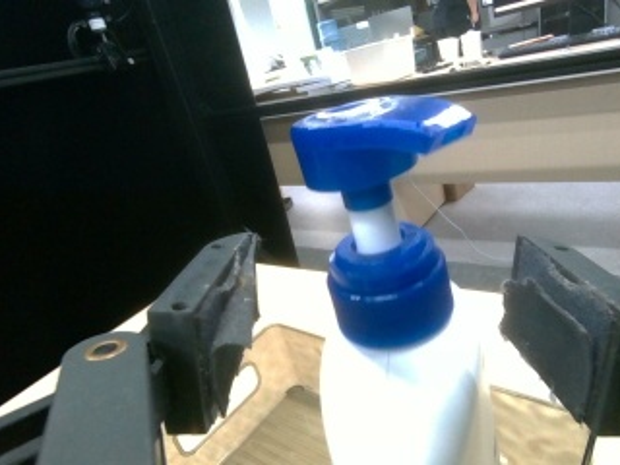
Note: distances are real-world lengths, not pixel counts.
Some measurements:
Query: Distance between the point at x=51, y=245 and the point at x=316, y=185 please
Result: roughly 1.36 m
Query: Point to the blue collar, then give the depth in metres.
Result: x=386, y=295, 0.11 m
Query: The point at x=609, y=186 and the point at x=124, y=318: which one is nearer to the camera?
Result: That's the point at x=124, y=318.
